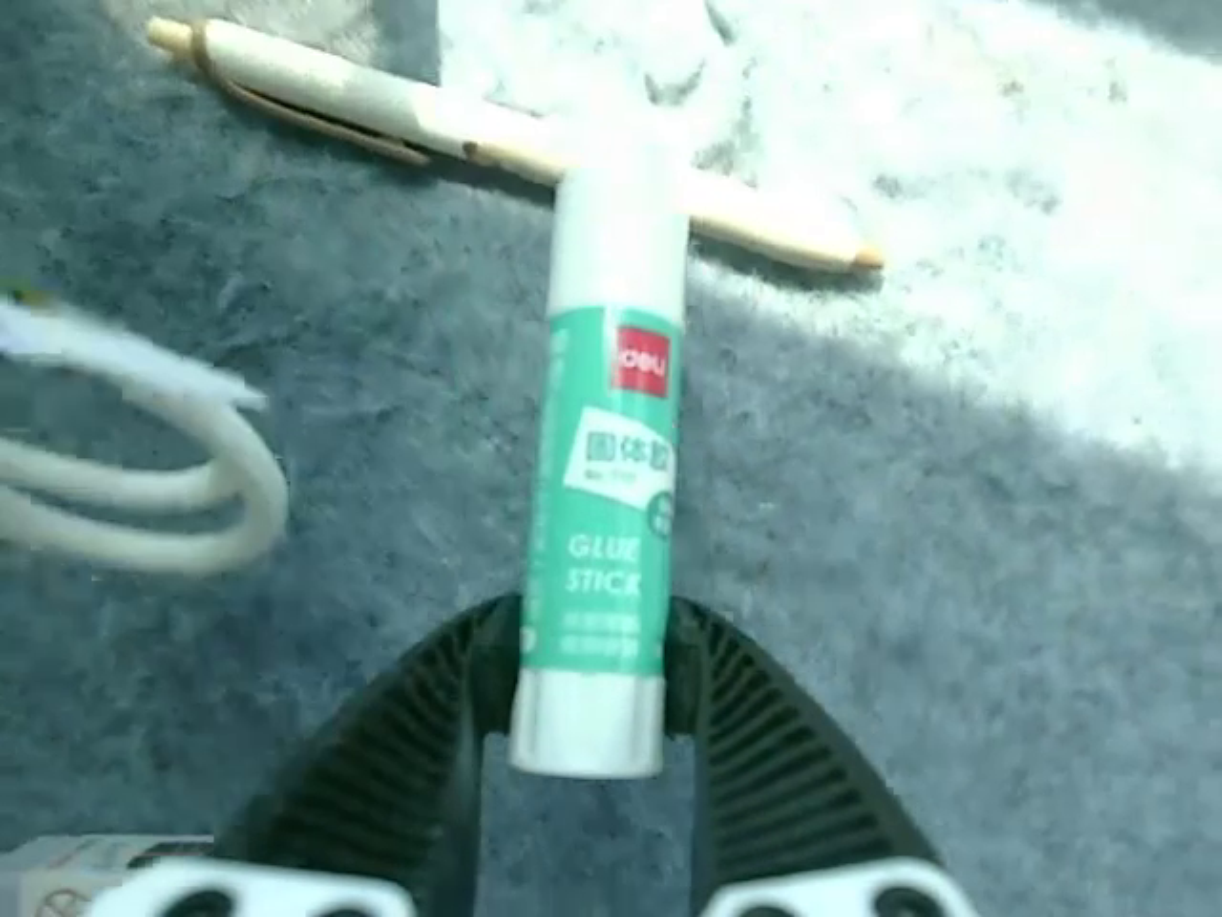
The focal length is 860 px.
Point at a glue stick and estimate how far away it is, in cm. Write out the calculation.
Pixel: (608, 516)
Edge pixels: (585, 777), (617, 168)
Size in the image = √((617 − 585)² + (777 − 168)²) = 610 px
Actual size ≈ 8.6 cm
Depth = focal length × actual size ÷ size in the image = 860 × 8.6 ÷ 610 = 12.1 cm
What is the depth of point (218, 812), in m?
0.154
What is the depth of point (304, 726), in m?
0.155
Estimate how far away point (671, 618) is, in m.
0.124
